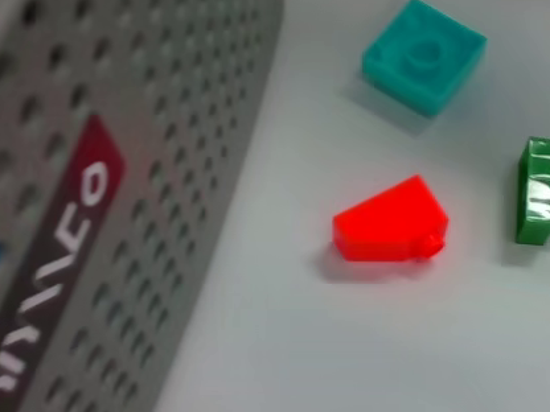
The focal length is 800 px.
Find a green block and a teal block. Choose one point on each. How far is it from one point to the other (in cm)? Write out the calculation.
Green block: at (542, 173), depth ~ 25.4 cm
Teal block: at (425, 54), depth ~ 27.7 cm
Offset across the image ~ 5.6 cm
Depth offset = 27.7 - 25.4 = 2.3 cm
Distance = sqrt(offset across the image**2 + depth offset**2) = sqrt(5.6**2 + 2.3**2) = 6.1 cm
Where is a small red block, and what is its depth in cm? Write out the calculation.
Pixel: (402, 223)
Edge pixels: (344, 255), (440, 207)
Size in the image = sqrt((440 - 344)**2 + (255 - 207)**2) = 107 px
Real size ~ 3.3 cm
Distance = focal length * real size / size in the image = 800 * 3.3 / 107 = 24.7 cm
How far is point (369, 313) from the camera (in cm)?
24.9
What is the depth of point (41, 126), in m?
0.13
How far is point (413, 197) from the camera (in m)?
0.25
